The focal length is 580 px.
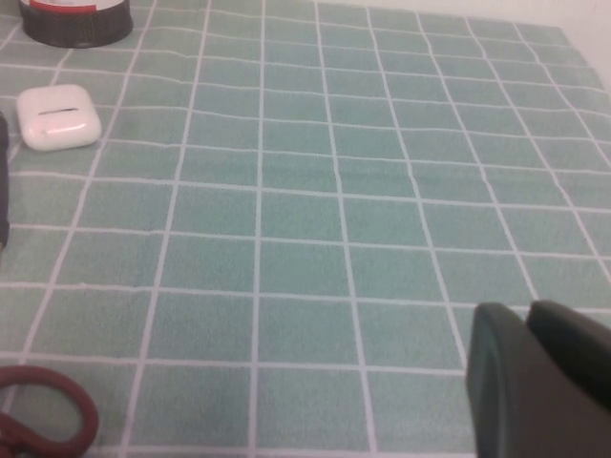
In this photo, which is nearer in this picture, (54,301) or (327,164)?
(54,301)

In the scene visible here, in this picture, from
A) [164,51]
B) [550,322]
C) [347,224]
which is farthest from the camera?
[164,51]

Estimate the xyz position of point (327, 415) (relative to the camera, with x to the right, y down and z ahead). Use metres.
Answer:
(0.011, 0.081, 0.269)

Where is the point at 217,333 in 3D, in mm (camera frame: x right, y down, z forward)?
(-45, 48, 299)

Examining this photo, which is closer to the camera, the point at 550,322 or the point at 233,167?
the point at 550,322

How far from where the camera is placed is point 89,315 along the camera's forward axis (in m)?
0.300

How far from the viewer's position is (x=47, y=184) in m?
0.378

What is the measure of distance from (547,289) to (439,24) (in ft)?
1.357

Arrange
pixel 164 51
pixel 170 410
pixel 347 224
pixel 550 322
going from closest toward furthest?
1. pixel 550 322
2. pixel 170 410
3. pixel 347 224
4. pixel 164 51

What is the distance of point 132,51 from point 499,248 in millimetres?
370

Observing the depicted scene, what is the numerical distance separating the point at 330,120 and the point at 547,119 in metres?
0.197

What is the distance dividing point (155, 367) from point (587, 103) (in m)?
0.471

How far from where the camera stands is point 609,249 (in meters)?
0.387

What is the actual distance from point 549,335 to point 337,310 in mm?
222

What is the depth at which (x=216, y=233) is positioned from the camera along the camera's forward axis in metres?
0.357

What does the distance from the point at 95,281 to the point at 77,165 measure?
113 millimetres

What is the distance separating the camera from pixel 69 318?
297 mm

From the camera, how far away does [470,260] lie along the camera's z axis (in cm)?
36.3

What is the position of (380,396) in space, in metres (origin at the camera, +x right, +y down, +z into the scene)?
(0.037, 0.075, 0.280)

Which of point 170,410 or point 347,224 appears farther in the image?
point 347,224

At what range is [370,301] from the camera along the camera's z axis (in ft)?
1.073

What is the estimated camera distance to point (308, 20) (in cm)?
63.0

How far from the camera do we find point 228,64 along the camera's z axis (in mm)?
533
